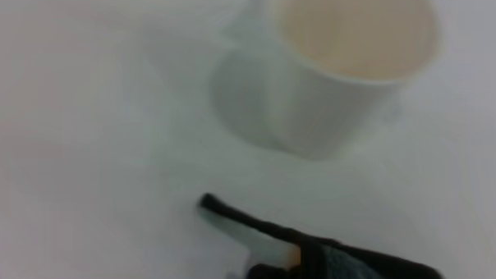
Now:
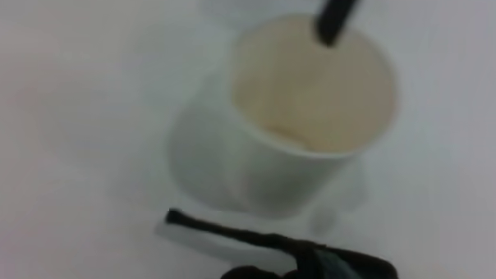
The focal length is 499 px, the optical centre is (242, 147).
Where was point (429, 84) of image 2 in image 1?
[487, 45]
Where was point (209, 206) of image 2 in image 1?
[271, 145]
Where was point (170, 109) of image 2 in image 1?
[235, 56]
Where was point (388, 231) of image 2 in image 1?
[441, 179]
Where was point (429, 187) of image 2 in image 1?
[483, 141]
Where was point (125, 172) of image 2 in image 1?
[193, 110]
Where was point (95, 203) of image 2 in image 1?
[167, 135]
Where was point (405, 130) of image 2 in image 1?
[462, 86]
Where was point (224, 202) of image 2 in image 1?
[285, 142]
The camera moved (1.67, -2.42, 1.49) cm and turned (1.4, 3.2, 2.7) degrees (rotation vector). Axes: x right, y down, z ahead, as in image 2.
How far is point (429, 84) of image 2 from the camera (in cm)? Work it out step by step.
In image 1: (487, 45)
Lens distortion: small
Corrected for the turn = (487, 45) rotated by (-1.4, -3.2, -2.7) degrees = (448, 50)
Parallax in y = 50 - 84 = -34 px
Pixels from centre = 50 - 147 = -97 px
Depth = (focal length * move down - pixels from centre * move ahead) / parallax = (499 * (-2.42) - (-97) * 1.49) / (-34) = (-1207.58 - (-144.53)) / (-34) = -1063.05 / (-34) = 31.3 cm
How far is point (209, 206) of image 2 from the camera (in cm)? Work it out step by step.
In image 1: (271, 145)
Lens distortion: small
Corrected for the turn = (271, 145) rotated by (-1.4, -3.2, -2.7) degrees = (243, 156)
Parallax in y = 156 - 206 = -50 px
Pixels from centre = 156 - 147 = 9 px
Depth = (focal length * move down - pixels from centre * move ahead) / parallax = (499 * (-2.42) - 9 * 1.49) / (-50) = (-1207.58 - 13.41) / (-50) = -1220.99 / (-50) = 24.4 cm
